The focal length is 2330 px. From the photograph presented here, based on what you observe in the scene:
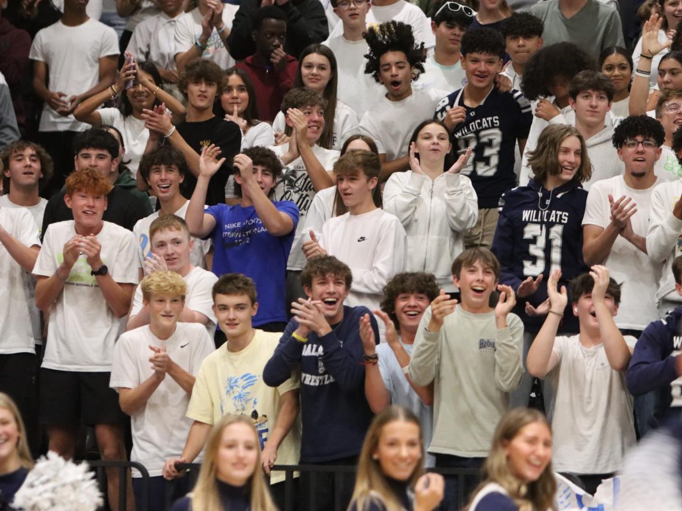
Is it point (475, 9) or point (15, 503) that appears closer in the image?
point (15, 503)

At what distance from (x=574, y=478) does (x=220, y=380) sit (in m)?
2.17

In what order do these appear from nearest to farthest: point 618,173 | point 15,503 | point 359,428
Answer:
1. point 15,503
2. point 359,428
3. point 618,173

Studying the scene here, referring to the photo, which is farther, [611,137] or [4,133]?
[4,133]

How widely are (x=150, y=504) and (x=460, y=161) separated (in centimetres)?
344

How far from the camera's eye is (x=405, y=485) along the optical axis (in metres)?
10.8

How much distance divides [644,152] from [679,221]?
107cm

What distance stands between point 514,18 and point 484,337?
19.2ft

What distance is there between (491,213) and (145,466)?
13.0 ft

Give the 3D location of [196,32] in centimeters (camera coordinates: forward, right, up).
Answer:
(2165, -134, 207)

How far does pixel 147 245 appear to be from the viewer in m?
15.5

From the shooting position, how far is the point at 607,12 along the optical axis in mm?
19533

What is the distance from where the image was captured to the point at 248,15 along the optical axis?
2030 cm

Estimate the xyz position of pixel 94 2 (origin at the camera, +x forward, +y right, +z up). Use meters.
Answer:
(22.75, -2.40, 2.47)

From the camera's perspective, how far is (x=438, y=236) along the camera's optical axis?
1518 cm

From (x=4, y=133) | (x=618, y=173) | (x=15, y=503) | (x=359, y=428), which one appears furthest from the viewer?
(x=4, y=133)

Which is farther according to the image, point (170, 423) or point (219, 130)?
point (219, 130)

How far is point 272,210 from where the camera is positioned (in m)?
15.0

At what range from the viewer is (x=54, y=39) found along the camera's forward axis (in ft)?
69.4

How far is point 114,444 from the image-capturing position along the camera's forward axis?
14.5 m

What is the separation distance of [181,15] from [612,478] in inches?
422

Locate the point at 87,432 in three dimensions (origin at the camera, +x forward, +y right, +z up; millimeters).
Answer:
(16652, -1804, -1264)

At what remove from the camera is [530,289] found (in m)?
13.9
